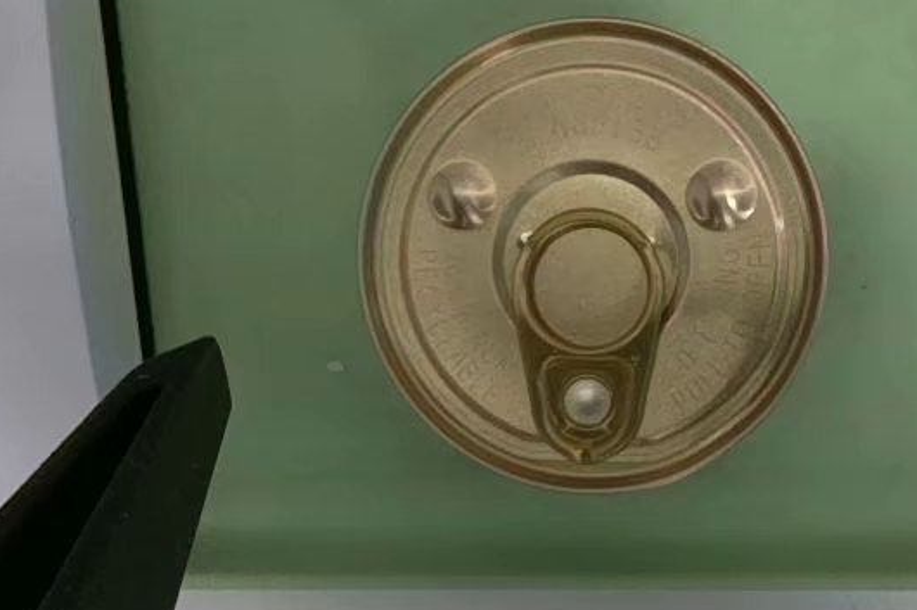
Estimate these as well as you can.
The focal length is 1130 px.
1. What's the gold tin lid's width?
6.6 centimetres
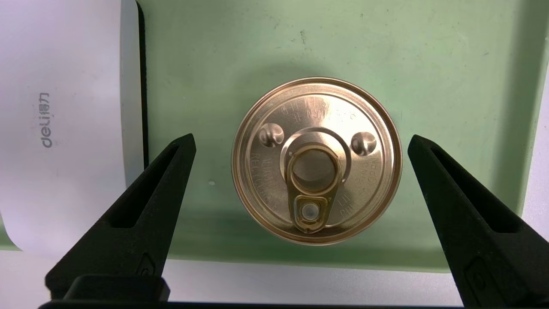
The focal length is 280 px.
2. What's the short round gold-lidded tin's width?
6.7 centimetres
